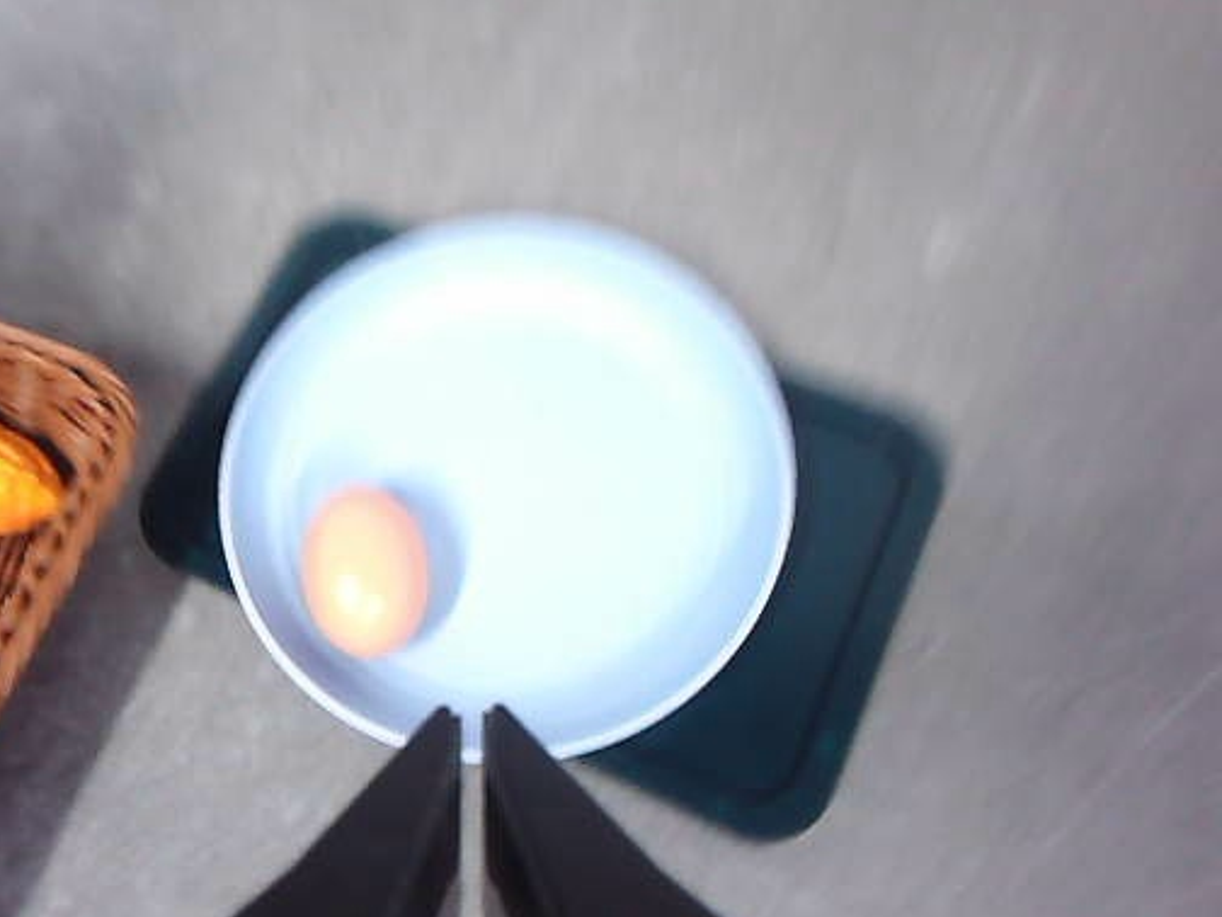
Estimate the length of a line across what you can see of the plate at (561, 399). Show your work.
Actual size ≈ 19.8 cm
Edge pixels: (219, 488), (794, 488)
Size in the image = 794 − 219 = 575 px
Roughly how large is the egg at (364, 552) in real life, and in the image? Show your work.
Actual size ≈ 5.7 cm
Edge pixels: (364, 486), (364, 656)
Size in the image = 656 − 486 = 170 px
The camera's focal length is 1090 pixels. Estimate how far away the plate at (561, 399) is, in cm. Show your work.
Distance = focal length × actual size / size in the image = 1090 × 19.8 / 575 = 37.5 cm
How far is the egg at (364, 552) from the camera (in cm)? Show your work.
Distance = focal length × actual size / size in the image = 1090 × 5.7 / 170 = 36.5 cm
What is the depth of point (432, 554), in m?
0.398
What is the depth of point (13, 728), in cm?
39.4
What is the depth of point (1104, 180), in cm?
44.1
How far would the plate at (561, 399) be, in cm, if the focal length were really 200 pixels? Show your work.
Distance = focal length × actual size / size in the image = 200 × 19.8 / 575 = 6.9 cm
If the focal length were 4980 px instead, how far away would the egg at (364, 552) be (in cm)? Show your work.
Distance = focal length × actual size / size in the image = 4980 × 5.7 / 170 = 167.0 cm
